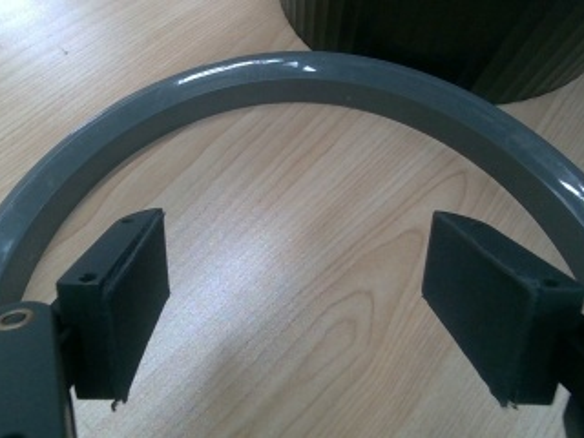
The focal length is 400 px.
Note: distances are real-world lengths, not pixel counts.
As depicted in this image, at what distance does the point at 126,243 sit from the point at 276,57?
142 mm

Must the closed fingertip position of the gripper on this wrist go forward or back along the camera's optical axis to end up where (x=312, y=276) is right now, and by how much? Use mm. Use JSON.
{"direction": "forward", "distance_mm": 51}

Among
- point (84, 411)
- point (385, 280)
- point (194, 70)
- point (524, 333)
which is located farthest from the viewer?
point (194, 70)

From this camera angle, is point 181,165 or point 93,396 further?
point 181,165

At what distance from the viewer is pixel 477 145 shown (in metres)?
0.188

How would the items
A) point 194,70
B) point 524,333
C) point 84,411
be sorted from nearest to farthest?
point 524,333 < point 84,411 < point 194,70

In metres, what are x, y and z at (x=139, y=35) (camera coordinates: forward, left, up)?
(0.222, 0.089, 0.107)

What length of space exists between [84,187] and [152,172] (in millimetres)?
31

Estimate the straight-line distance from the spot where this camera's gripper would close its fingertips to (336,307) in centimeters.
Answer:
5.6

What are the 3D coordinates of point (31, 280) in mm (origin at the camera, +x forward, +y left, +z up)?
(155, 108, -25)

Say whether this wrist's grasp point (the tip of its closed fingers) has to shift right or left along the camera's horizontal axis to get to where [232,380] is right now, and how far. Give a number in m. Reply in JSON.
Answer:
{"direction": "left", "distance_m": 0.023}

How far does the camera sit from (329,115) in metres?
0.203

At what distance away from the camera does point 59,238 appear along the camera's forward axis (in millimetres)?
164

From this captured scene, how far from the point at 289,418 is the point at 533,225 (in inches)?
5.22

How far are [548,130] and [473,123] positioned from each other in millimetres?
50

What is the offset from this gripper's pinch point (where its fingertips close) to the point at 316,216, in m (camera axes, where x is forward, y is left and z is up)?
(0.064, -0.009, 0.008)

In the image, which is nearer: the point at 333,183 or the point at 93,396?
the point at 93,396

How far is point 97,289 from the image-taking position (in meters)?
0.069

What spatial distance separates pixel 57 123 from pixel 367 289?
17.1cm

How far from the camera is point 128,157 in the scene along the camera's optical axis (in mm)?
184

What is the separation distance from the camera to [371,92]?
0.643 feet

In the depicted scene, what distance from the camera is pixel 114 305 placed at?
0.238 feet

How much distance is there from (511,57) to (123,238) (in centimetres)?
18.1

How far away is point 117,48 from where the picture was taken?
8.54 inches

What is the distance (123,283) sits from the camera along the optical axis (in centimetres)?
7.7

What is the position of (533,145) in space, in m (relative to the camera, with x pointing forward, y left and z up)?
(0.178, -0.103, 0.032)

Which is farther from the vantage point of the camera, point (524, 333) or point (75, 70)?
point (75, 70)
